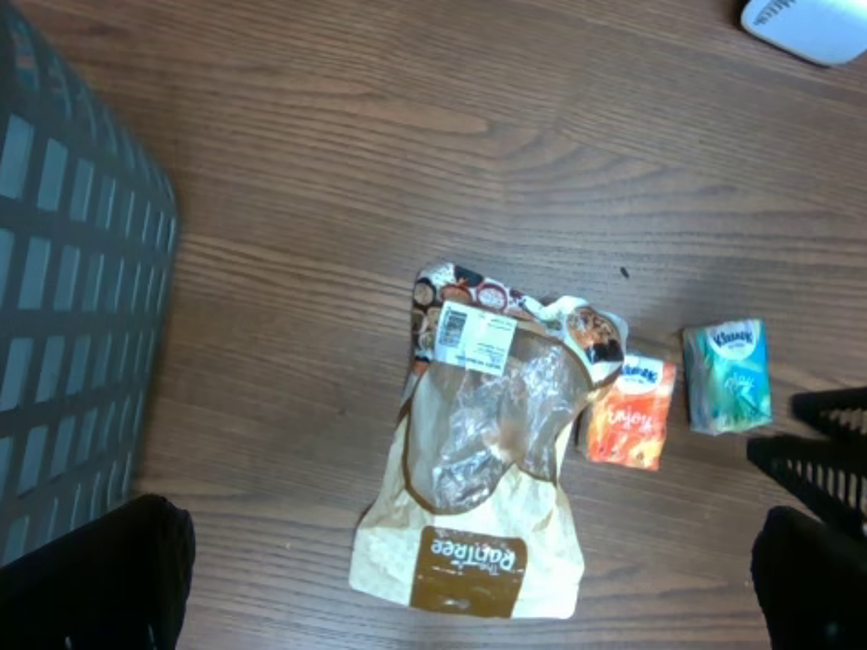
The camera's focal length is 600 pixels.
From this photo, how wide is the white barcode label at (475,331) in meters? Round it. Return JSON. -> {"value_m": 0.05}
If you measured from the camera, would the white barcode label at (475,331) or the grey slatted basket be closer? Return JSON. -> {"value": "grey slatted basket"}
